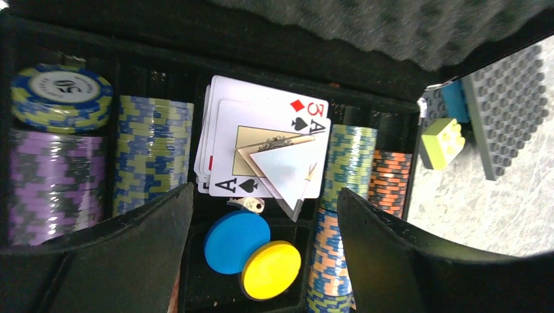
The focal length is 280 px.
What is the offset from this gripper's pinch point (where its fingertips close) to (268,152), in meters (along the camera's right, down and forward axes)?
(0.000, -0.021, 0.048)

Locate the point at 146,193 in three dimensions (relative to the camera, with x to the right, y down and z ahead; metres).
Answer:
(-0.069, 0.018, 0.148)

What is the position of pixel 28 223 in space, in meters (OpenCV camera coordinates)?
(-0.114, 0.030, 0.128)

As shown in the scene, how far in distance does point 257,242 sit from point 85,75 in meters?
0.151

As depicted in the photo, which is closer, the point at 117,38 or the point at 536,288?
the point at 536,288

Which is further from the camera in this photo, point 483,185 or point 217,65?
point 483,185

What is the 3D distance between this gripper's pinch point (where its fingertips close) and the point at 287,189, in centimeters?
6.1

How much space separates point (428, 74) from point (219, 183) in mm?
192

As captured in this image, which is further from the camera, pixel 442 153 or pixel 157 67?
pixel 442 153

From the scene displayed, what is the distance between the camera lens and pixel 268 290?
0.727ft

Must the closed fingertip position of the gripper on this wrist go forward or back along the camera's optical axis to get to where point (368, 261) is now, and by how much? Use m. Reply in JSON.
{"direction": "back", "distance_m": 0.051}

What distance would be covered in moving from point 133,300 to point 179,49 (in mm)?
123

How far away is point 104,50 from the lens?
0.142 metres

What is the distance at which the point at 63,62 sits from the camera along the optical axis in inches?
5.93

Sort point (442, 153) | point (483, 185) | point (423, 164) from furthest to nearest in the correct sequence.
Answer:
point (483, 185) > point (423, 164) > point (442, 153)

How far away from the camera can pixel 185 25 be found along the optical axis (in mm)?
150

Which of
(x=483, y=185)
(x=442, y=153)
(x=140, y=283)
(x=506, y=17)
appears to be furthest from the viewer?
(x=483, y=185)

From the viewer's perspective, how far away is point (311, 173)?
21.6cm

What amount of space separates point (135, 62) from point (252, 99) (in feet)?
0.234

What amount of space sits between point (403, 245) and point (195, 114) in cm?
13.9

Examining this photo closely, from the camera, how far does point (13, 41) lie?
12.9 centimetres

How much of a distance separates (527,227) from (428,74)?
405 mm

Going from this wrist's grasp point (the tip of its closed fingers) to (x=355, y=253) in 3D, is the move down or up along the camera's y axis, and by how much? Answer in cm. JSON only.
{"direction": "down", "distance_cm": 2.2}

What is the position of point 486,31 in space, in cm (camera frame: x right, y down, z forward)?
(14.4, -8.7, 19.1)

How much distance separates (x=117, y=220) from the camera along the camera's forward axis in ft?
0.307

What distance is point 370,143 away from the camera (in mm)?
214

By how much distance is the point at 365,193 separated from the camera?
221 millimetres
